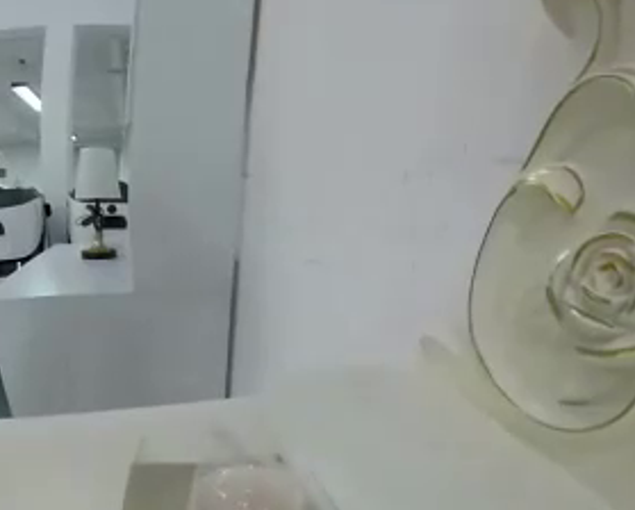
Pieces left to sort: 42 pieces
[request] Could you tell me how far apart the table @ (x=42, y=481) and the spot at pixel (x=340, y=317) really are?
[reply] 37.2 cm
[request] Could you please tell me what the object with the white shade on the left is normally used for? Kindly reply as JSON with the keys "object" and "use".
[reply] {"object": "table lamp", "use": "giving light to a room or desk"}
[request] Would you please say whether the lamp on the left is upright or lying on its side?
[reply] It is upright.
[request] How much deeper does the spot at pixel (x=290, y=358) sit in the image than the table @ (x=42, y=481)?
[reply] 40.2 cm
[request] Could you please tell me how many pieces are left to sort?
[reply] 42 pieces
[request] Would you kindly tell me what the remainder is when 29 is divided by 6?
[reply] The remainder is 5, since 6 times 4 is 24.
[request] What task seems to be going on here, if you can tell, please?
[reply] Unclear; perhaps handling a clear item
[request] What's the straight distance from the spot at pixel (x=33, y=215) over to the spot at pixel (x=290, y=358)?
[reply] 184.0 cm
